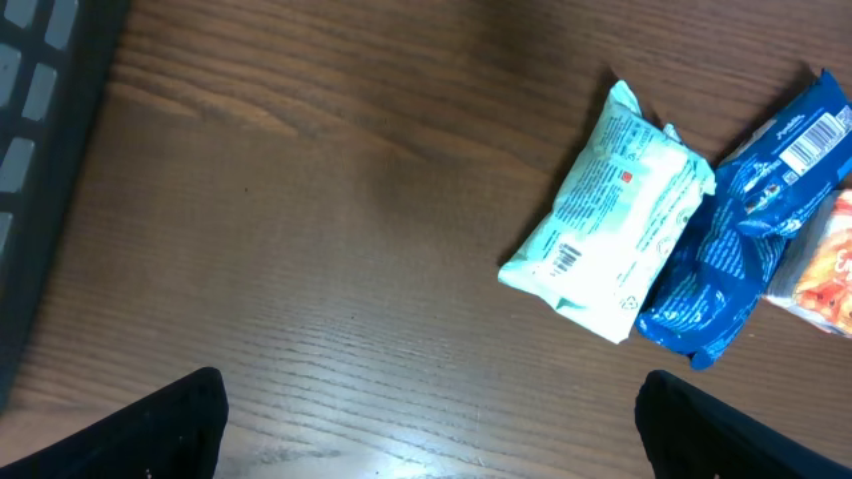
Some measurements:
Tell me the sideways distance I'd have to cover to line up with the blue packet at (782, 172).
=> Right: 19.8 centimetres
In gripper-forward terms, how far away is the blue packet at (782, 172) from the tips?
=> 16.2 centimetres
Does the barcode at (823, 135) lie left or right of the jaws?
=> Right
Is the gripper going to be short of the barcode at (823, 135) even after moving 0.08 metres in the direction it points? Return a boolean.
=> True
